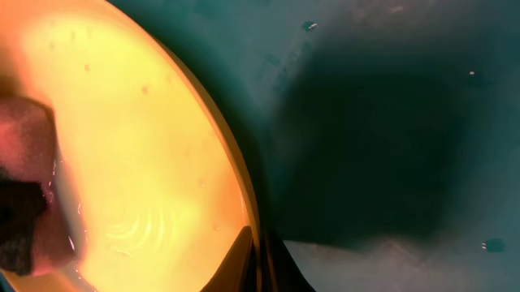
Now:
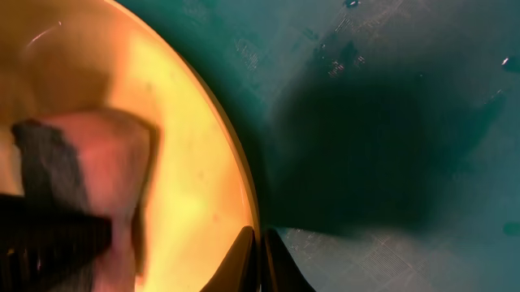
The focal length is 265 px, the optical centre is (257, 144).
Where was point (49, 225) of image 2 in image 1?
moved
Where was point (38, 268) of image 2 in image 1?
moved
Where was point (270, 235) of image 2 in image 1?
on the gripper
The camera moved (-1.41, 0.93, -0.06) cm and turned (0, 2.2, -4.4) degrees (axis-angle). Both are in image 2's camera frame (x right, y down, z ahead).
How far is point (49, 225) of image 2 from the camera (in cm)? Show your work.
In image 1: it moved, so can't triangulate
Depth by eye ~ 9.3 cm
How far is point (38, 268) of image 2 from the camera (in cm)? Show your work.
In image 1: it moved, so can't triangulate
Depth by eye ~ 9.4 cm
